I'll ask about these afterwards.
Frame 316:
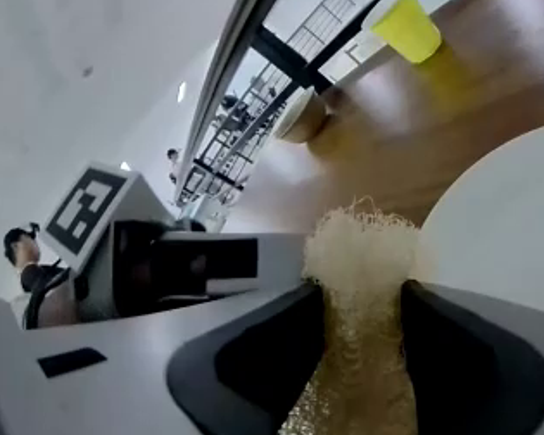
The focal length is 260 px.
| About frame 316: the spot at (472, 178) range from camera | 11.8 cm |
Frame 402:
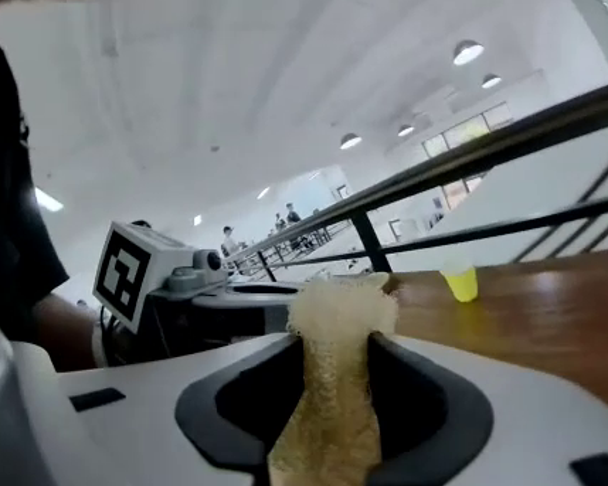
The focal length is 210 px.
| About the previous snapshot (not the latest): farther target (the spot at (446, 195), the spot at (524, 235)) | the spot at (446, 195) |
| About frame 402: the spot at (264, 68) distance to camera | 302.3 cm |
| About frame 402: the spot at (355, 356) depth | 10.1 cm |
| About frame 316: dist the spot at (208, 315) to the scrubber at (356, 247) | 5.9 cm |
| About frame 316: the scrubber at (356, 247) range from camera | 10.3 cm |
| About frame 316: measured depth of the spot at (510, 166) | 10.0 cm |
